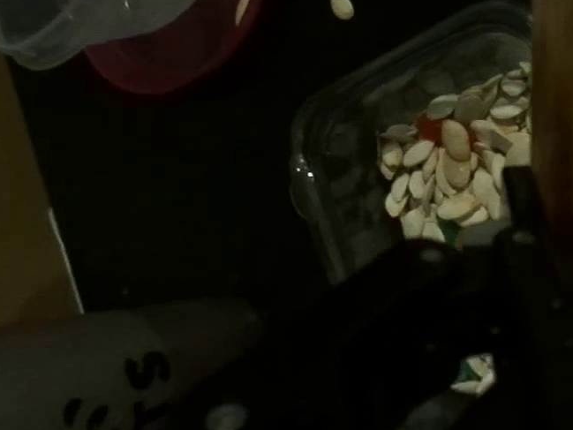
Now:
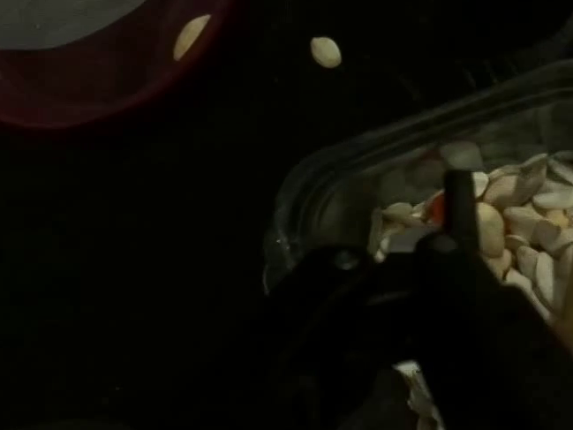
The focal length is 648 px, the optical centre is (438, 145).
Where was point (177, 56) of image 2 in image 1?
[237, 26]
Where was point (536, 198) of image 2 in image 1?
[492, 111]
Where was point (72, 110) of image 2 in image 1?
[174, 77]
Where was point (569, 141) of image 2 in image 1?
[515, 62]
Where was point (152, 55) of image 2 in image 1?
[222, 26]
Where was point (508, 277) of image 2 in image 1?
[475, 175]
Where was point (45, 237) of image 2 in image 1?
[175, 172]
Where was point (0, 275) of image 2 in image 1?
[152, 202]
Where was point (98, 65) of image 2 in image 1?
[187, 40]
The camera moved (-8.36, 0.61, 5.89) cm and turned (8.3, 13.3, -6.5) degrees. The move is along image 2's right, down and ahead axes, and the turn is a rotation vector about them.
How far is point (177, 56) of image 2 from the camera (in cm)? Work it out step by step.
Match in image 1: (237, 26)
Lens distortion: small
With the camera's turn undone = (237, 26) rotated by (-8.3, -13.3, 6.5) degrees = (73, 81)
Parallax in x = 73 − 177 = -104 px
Pixels from centre = 73 − 438 = -365 px
Depth = (focal length × move right − pixels from centre × move ahead) ÷ parallax = (648 × (-8.36) − (-365) × 5.89) ÷ (-104) = (-5417.28 − (-2149.85)) ÷ (-104) = -3267.43 ÷ (-104) = 31.4 cm
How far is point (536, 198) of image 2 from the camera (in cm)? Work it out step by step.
Match in image 1: (492, 111)
Lens distortion: small
With the camera's turn undone = (492, 111) rotated by (-8.3, -13.3, 6.5) degrees = (339, 203)
Parallax in x = 339 − 536 = -197 px
Pixels from centre = 339 − 438 = -99 px
Depth = (focal length × move right − pixels from centre × move ahead) ÷ parallax = (648 × (-8.36) − (-99) × 5.89) ÷ (-197) = (-5417.28 − (-583.11)) ÷ (-197) = -4834.17 ÷ (-197) = 24.5 cm
